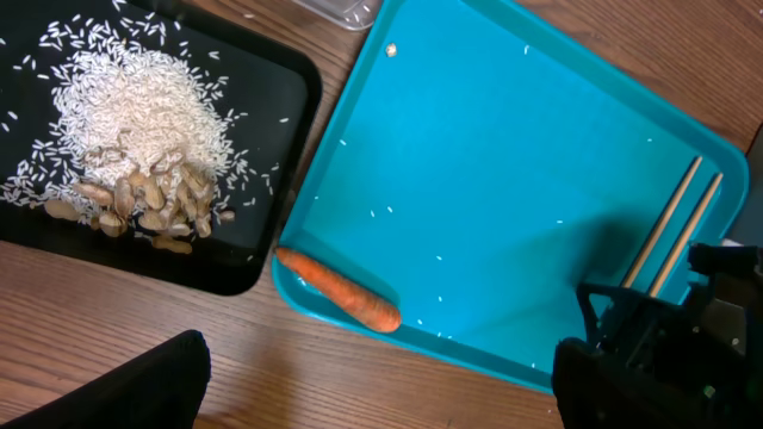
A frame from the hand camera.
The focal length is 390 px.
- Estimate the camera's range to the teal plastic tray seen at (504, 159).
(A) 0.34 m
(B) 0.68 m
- A
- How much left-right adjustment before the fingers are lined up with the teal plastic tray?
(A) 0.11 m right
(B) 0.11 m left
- A
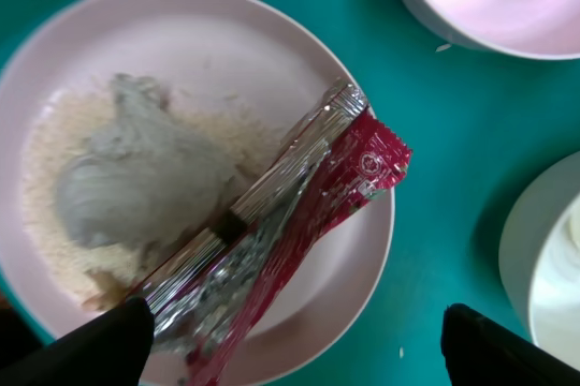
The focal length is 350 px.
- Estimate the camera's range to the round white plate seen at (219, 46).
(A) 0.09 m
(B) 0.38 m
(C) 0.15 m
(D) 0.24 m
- C
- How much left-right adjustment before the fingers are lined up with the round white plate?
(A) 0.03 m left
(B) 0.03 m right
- A
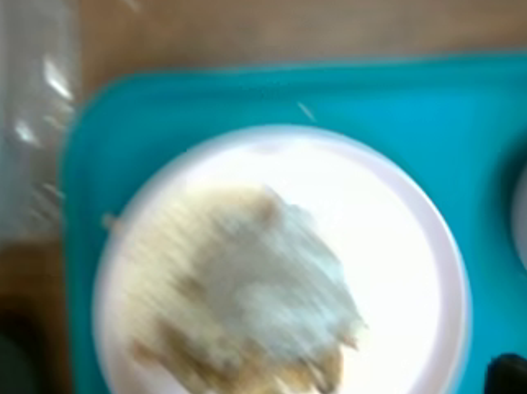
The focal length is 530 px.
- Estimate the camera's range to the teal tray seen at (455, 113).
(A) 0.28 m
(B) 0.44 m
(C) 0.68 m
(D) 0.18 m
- A
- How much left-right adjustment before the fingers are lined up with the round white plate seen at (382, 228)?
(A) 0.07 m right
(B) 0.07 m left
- A
